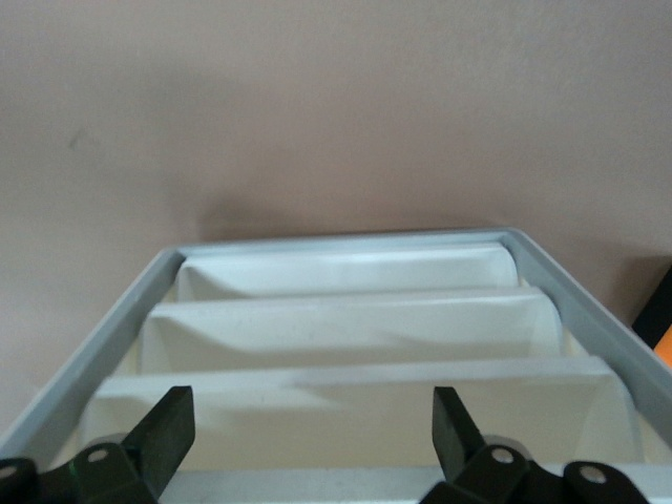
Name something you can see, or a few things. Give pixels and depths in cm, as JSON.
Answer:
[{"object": "drawer", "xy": [316, 420], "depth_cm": 20.0}]

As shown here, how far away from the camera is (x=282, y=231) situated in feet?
1.095

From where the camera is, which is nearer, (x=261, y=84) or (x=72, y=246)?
(x=261, y=84)

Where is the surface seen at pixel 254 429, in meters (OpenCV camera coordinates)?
(-0.042, 0.087, 0.203)

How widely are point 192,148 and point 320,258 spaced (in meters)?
0.128

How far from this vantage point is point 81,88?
29.1 cm

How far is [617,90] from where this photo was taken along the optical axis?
278mm

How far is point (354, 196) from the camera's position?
0.319 meters

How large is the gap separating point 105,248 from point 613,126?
41.1 centimetres

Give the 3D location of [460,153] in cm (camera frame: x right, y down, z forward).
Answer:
(9.0, -7.6, 30.1)

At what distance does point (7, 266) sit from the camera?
36.0 centimetres

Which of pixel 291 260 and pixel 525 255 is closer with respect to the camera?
pixel 525 255

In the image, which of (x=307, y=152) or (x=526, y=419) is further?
(x=307, y=152)

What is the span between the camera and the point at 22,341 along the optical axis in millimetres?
397

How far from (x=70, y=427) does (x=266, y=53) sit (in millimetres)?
248

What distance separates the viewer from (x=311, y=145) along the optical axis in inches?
11.90

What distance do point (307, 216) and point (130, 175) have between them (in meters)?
0.142

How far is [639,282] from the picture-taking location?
34.2 cm
